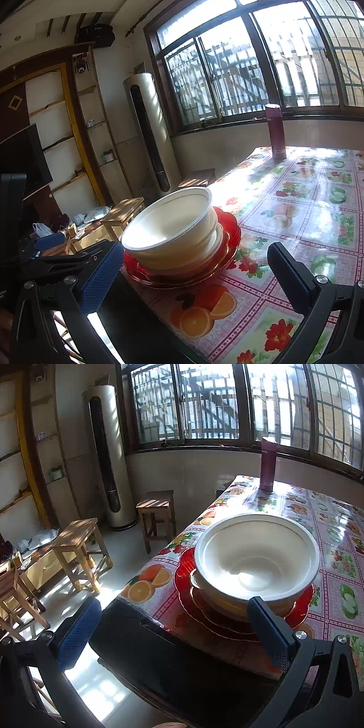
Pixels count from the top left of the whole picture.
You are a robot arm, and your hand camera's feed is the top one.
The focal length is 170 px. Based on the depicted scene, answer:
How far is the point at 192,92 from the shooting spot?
191.0 cm

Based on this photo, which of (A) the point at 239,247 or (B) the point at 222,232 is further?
(A) the point at 239,247

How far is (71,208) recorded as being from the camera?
68.65 inches

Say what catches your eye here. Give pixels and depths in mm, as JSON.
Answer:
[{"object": "red plates", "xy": [229, 232], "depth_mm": 274}, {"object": "table", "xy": [330, 212], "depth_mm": 252}, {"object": "white bowl", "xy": [173, 220], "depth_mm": 307}]

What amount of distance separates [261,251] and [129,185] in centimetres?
204.1

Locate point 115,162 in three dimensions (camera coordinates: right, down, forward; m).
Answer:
(-0.797, -0.241, 1.971)

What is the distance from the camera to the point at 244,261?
23.9 centimetres

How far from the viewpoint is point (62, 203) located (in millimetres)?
1668

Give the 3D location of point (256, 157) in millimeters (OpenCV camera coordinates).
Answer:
(315, -107, 680)

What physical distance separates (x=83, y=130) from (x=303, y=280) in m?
2.170

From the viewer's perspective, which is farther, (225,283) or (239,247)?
(239,247)

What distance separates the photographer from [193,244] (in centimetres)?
19.1

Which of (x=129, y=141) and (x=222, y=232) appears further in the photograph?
(x=129, y=141)

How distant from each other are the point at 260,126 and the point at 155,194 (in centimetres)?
162.9

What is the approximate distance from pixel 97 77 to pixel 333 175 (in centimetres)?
233.0

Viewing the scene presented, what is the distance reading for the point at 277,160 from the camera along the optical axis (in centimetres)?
61.8

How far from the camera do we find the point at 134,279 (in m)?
0.209

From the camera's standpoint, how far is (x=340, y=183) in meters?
0.319
